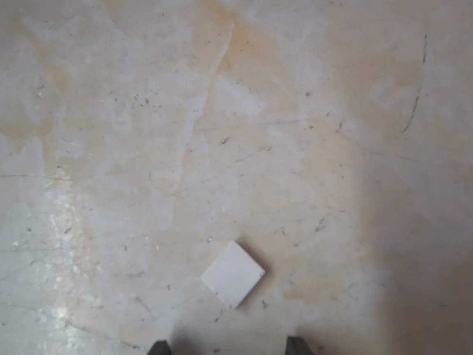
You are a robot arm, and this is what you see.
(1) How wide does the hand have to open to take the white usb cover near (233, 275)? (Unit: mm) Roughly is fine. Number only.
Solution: 16
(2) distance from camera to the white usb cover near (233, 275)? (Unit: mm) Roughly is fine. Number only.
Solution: 103
